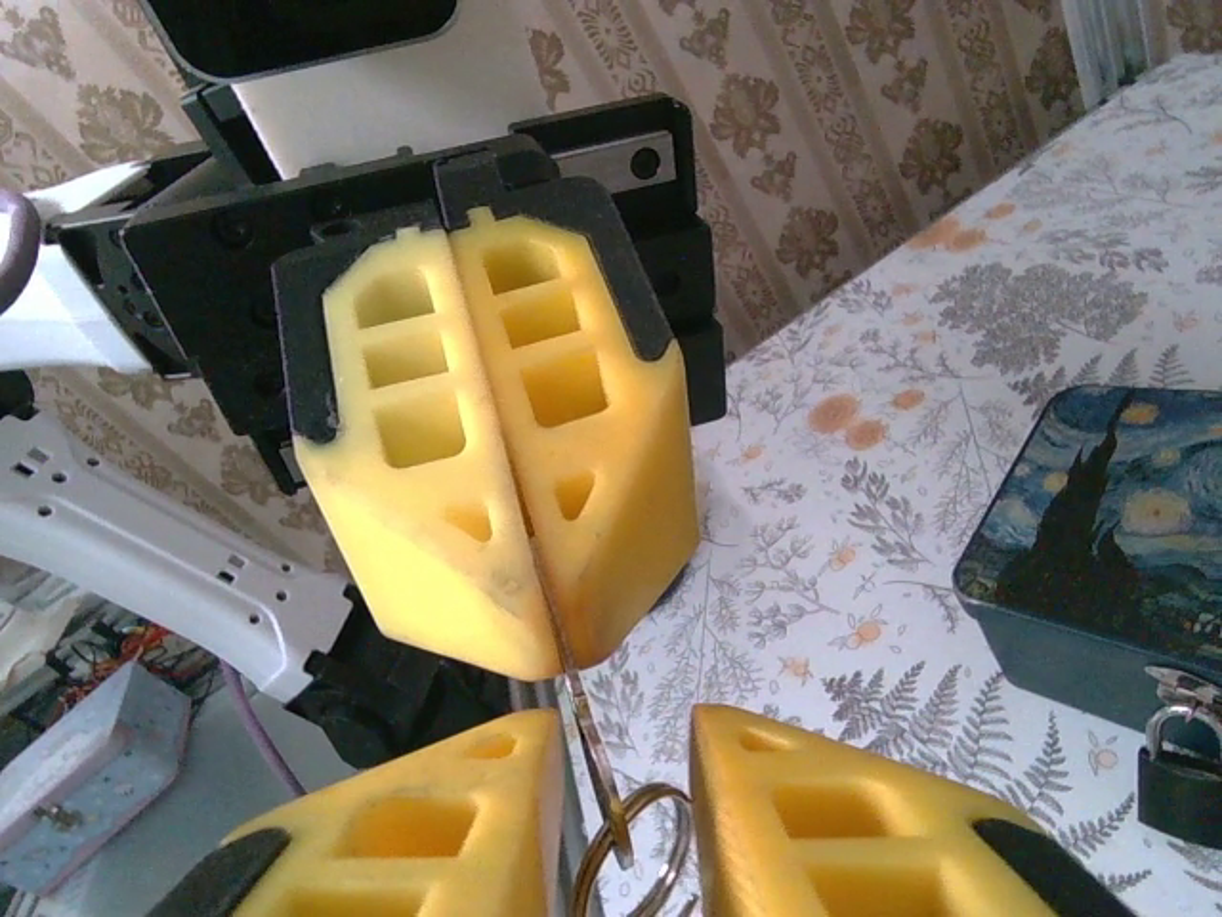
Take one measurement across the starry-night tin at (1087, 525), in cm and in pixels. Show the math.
Actual size ≈ 14.5 cm
Endpoints: (1087, 386), (1087, 709)
Size in the image = 709 − 386 = 323 px
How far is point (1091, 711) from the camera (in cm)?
31.8
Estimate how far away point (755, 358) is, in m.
0.667
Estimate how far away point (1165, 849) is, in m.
0.276
